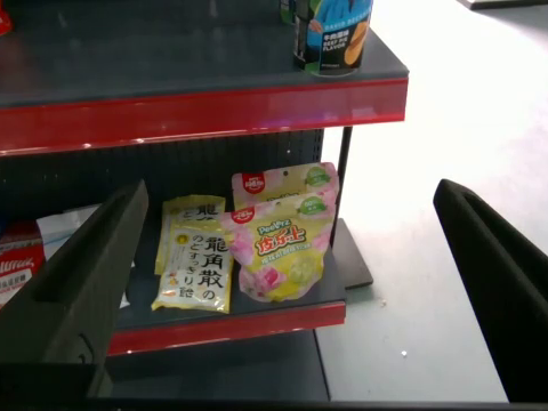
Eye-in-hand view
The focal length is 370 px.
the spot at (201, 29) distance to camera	443 mm.
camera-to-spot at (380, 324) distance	1211 mm.
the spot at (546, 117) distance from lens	1966 mm.
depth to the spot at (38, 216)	792 mm.
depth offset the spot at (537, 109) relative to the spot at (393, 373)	896 mm.
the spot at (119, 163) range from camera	756 mm.
